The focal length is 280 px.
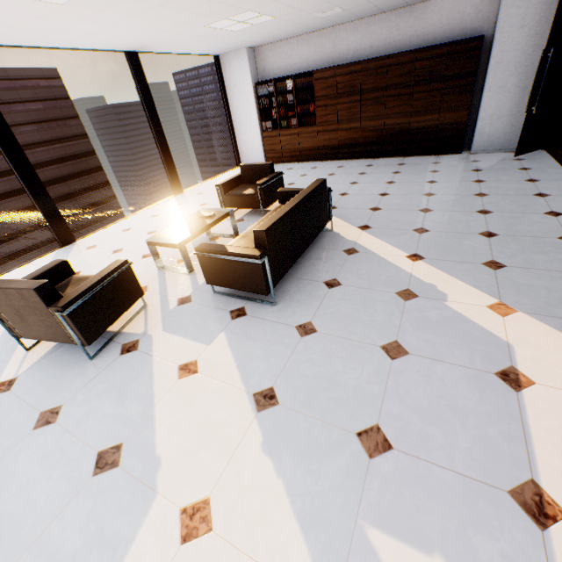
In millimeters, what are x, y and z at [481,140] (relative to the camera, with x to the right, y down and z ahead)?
(4619, -3244, 6469)

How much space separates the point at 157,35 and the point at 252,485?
6.92m

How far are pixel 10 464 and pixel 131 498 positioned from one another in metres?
0.98

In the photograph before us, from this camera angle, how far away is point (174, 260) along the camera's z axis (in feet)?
13.5

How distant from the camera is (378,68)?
659 centimetres

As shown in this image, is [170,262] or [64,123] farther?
[64,123]

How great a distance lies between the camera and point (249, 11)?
4641 mm

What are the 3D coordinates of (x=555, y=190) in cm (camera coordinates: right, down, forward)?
(415, -136, 425)

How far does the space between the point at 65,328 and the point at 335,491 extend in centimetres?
245

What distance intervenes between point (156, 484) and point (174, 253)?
328 centimetres

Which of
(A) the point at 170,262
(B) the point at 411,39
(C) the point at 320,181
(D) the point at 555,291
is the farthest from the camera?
(B) the point at 411,39

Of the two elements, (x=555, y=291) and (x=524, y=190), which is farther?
(x=524, y=190)

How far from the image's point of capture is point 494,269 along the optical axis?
2.87 metres

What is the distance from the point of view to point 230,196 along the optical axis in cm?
511

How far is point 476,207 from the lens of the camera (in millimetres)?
4156

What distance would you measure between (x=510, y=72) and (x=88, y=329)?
27.9 ft

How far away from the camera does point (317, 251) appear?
3.73m

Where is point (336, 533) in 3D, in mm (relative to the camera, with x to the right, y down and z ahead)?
(267, 1208, 1345)

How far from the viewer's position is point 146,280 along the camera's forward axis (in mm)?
3736

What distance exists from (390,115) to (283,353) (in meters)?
7.15

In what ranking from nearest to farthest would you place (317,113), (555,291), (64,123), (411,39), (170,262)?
1. (555,291)
2. (170,262)
3. (411,39)
4. (317,113)
5. (64,123)

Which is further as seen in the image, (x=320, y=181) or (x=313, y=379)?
(x=320, y=181)

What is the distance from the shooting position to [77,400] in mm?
2229
